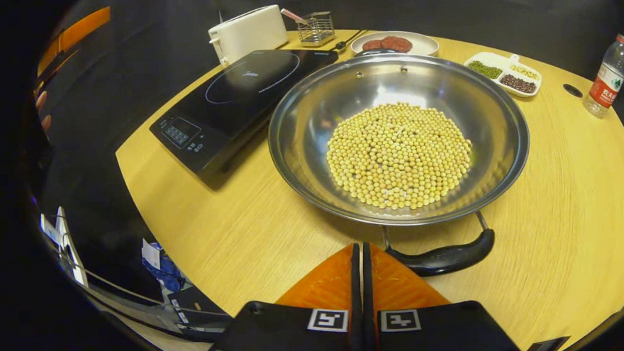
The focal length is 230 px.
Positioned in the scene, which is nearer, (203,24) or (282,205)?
(282,205)

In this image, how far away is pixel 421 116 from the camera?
0.863ft

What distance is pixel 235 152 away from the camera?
11.61 inches

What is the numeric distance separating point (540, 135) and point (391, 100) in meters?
0.244

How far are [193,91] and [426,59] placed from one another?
0.451 m

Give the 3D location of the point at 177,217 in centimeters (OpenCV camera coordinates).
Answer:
(-20.1, 7.3, 29.1)

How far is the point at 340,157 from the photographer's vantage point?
262 millimetres

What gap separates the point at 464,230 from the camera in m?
0.180

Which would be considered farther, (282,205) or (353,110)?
(353,110)

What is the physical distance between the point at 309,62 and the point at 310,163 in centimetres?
25.6

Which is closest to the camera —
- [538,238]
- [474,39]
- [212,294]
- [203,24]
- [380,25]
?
[538,238]

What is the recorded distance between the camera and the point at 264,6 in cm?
67.7

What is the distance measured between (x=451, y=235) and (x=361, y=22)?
75.7 cm

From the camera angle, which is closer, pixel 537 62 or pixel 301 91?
pixel 301 91

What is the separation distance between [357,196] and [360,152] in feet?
0.210

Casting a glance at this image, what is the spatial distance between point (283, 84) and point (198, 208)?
24.7 cm

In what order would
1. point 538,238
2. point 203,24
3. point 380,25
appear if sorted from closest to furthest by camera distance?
point 538,238, point 380,25, point 203,24

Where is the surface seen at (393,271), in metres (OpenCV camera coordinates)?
(0.041, 0.060, 0.108)

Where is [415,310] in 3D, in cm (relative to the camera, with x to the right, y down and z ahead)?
(3.5, 6.0, 6.6)

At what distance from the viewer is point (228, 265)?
228 mm

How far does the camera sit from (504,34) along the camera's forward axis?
329 millimetres

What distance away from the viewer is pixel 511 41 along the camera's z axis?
330 mm

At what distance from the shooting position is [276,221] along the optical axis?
0.816 feet
